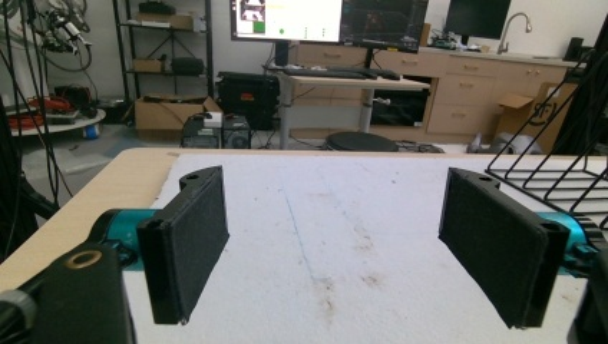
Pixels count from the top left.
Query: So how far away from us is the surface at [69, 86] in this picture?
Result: The photo places the surface at [69, 86] at a depth of 2.53 m.
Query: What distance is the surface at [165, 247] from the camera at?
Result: The range from the camera to the surface at [165, 247] is 0.07 m.
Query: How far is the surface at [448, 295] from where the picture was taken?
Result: The surface at [448, 295] has a depth from the camera of 0.22 m.
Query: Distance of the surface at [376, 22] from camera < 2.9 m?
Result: Yes
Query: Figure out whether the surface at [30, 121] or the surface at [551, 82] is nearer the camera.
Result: Out of the surface at [551, 82] and the surface at [30, 121], closest to the camera is the surface at [30, 121].
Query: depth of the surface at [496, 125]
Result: The distance from the camera to the surface at [496, 125] is 3.08 m.
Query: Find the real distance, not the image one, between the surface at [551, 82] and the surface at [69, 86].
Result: Going straight from the surface at [551, 82] to the surface at [69, 86] covers 4.15 m.
